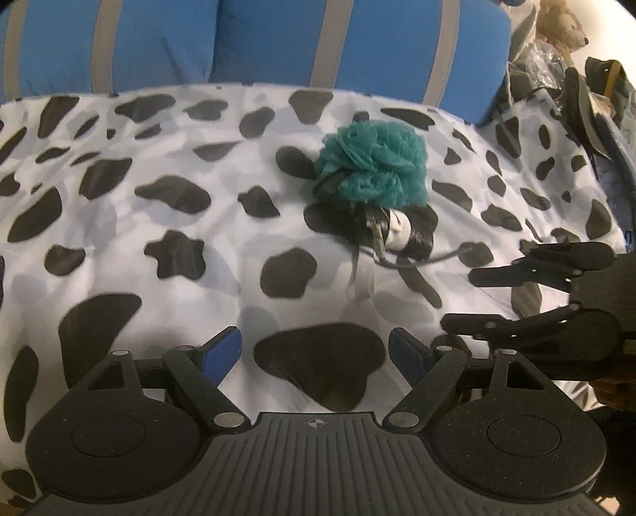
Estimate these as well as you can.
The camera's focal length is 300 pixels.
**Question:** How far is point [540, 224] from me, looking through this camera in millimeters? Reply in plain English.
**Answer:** 420 mm, roughly.

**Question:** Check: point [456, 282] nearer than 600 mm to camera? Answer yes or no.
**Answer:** Yes

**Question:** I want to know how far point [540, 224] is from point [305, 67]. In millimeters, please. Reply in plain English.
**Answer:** It's about 500 mm.

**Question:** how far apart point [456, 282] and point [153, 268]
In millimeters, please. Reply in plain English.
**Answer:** Best guess: 301 mm.

